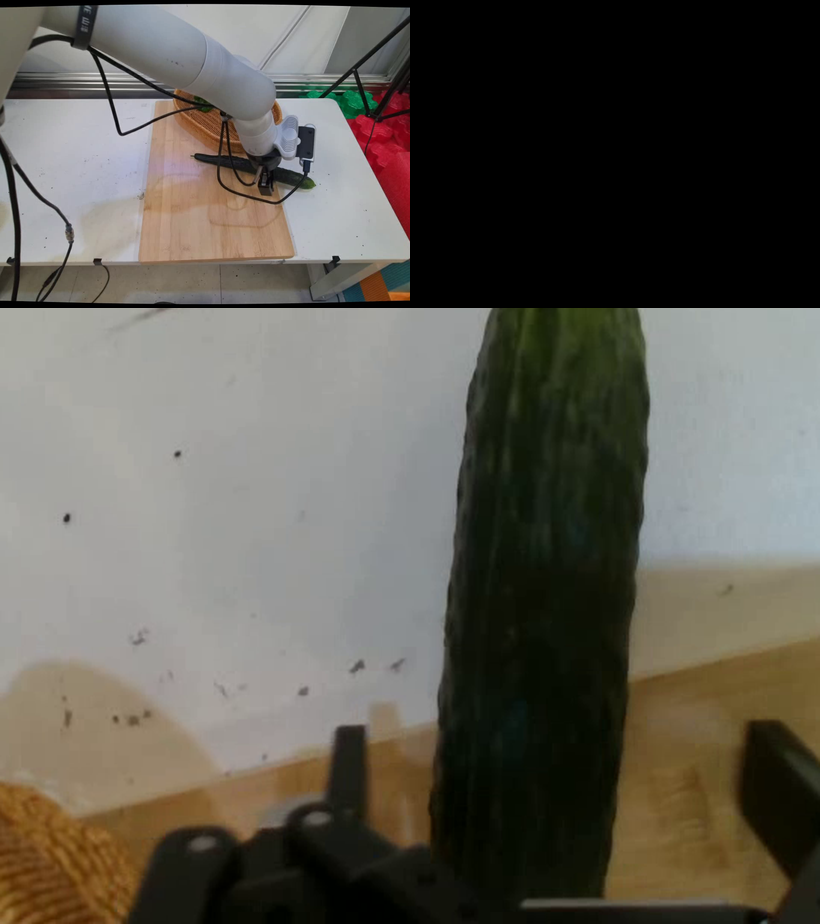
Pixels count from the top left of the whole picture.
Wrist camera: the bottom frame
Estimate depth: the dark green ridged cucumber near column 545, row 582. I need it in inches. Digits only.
7.2
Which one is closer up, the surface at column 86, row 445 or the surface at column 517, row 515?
surface at column 517, row 515
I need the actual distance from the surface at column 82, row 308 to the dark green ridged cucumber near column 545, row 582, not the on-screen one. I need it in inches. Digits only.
7.1
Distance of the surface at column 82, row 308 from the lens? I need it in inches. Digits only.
10.9
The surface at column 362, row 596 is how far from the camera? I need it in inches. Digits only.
9.9
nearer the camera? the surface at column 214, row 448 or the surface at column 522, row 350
surface at column 522, row 350
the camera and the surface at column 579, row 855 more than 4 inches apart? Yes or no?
Yes.
